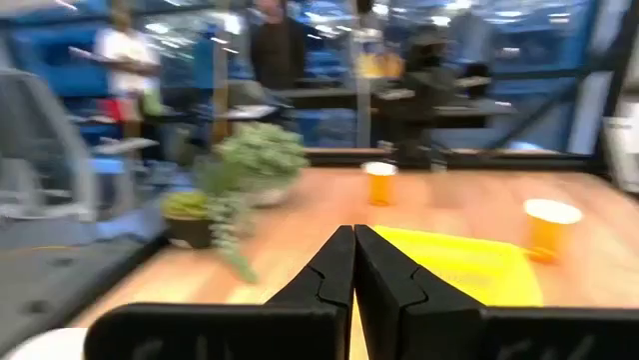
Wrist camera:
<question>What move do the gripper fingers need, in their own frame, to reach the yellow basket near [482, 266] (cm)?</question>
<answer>Head 16.0 centimeters to the right, 14.6 centimeters down and 19.7 centimeters forward.</answer>
